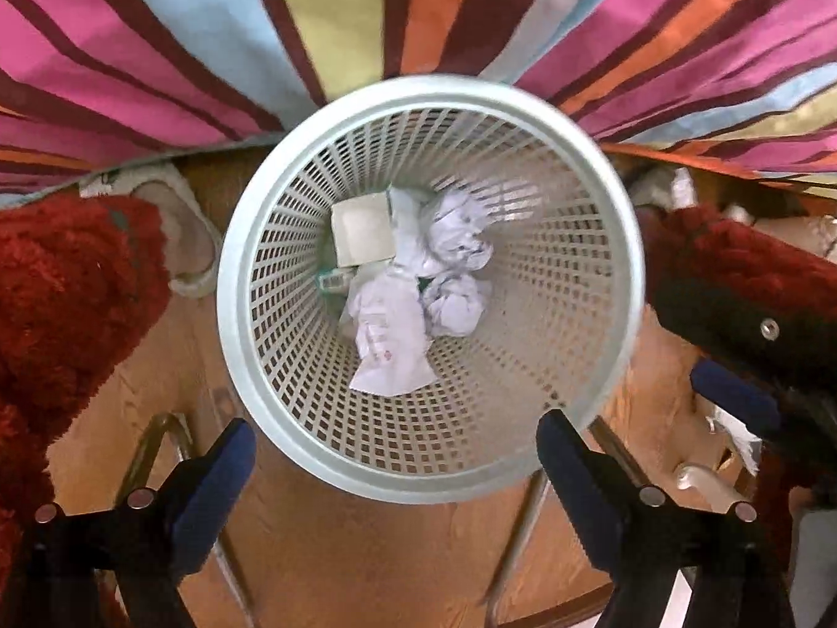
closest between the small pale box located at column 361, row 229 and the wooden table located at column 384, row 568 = small pale box
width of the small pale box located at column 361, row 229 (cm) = 5
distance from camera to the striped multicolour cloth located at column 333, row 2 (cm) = 9
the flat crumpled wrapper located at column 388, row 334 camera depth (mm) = 291
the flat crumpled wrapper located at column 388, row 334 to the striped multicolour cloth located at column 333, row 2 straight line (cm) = 23
